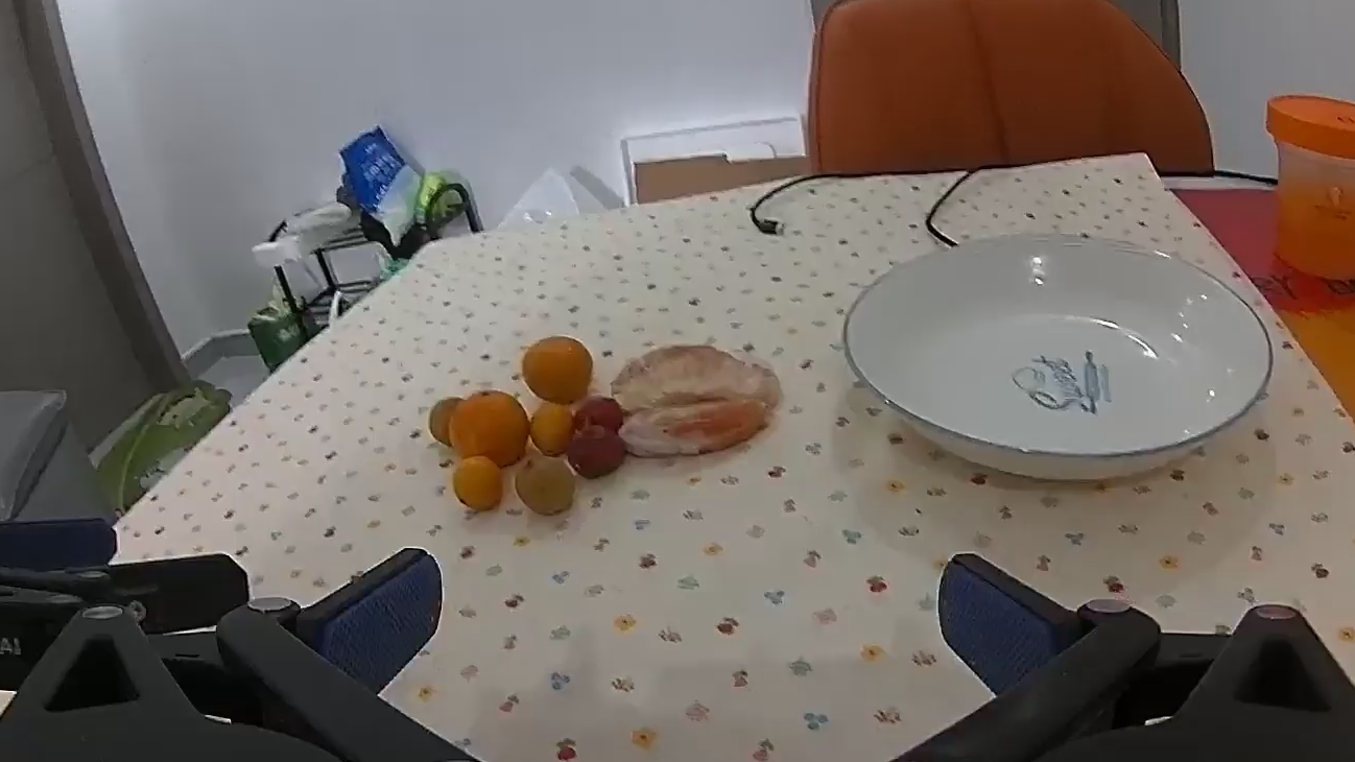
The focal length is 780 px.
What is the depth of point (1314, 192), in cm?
37.1
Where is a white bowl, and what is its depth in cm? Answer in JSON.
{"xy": [1043, 357], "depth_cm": 37.0}
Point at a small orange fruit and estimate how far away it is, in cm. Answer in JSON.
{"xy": [556, 366], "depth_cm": 42.0}
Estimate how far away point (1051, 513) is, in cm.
28.6
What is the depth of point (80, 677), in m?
0.063
